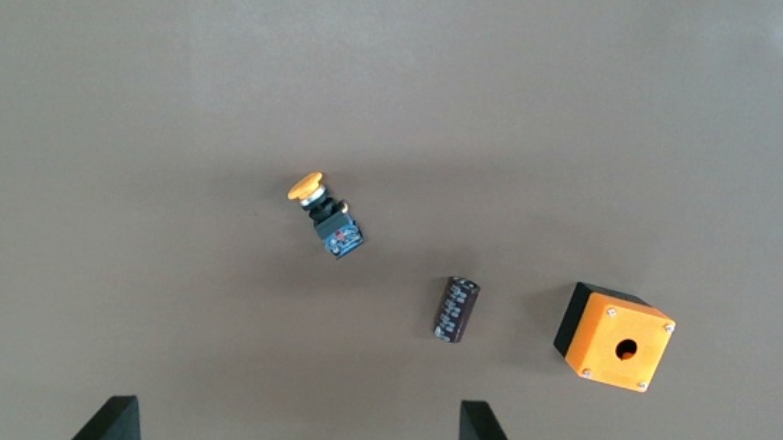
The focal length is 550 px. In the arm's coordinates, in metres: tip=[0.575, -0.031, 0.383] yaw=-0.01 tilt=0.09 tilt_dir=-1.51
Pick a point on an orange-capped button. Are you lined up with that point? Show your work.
Orange-capped button: pixel (328, 216)
Where the gripper would land: (322, 202)
Offset right in the picture ≈ 0.004 m
Offset up in the picture ≈ -0.014 m
Picture right, in the arm's axes = (cos(yaw), sin(yaw)) = (cos(-0.01), sin(-0.01)) = (1.000, -0.010)
Picture up, in the arm's axes = (-sin(yaw), cos(yaw)) = (0.010, 1.000)
Move = offset right · picture right + offset up · picture up = 0.004 · (1.000, -0.010) + (-0.014) · (0.010, 1.000) = (0.004, -0.014) m
Target = tip + move = (0.575, -0.031) + (0.004, -0.014) = (0.579, -0.045) m
Distance to move = √(0.004² + (-0.014)²) = 0.015 m
Lined up (within 0.02 m)? 0.015 < 0.02, so yes
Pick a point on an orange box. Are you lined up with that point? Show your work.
Orange box: pixel (615, 337)
Where the gripper would land: (322, 202)
Offset right in the picture ≈ 0.277 m
Offset up in the picture ≈ -0.129 m
Picture right, in the arm's axes = (cos(yaw), sin(yaw)) = (cos(-0.01), sin(-0.01)) = (1.000, -0.010)
Picture up, in the arm's axes = (-sin(yaw), cos(yaw)) = (0.010, 1.000)
Move = offset right · picture right + offset up · picture up = 0.277 · (1.000, -0.010) + (-0.129) · (0.010, 1.000) = (0.276, -0.132) m
Target = tip + move = (0.575, -0.031) + (0.276, -0.132) = (0.851, -0.163) m
Distance to move = √(0.276² + (-0.132)²) = 0.306 m
Lined up (within 0.02 m)? 0.306 ≥ 0.02, so no
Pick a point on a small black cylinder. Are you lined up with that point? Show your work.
Small black cylinder: pixel (456, 308)
Where the gripper would land: (322, 202)
Offset right in the picture ≈ 0.131 m
Offset up in the picture ≈ -0.110 m
Picture right, in the arm's axes = (cos(yaw), sin(yaw)) = (cos(-0.01), sin(-0.01)) = (1.000, -0.010)
Picture up, in the arm's axes = (-sin(yaw), cos(yaw)) = (0.010, 1.000)
Move = offset right · picture right + offset up · picture up = 0.131 · (1.000, -0.010) + (-0.110) · (0.010, 1.000) = (0.130, -0.111) m
Target = tip + move = (0.575, -0.031) + (0.130, -0.111) = (0.705, -0.142) m
Distance to move = √(0.130² + (-0.111)²) = 0.171 m
Lined up (within 0.02 m)? 0.171 ≥ 0.02, so no
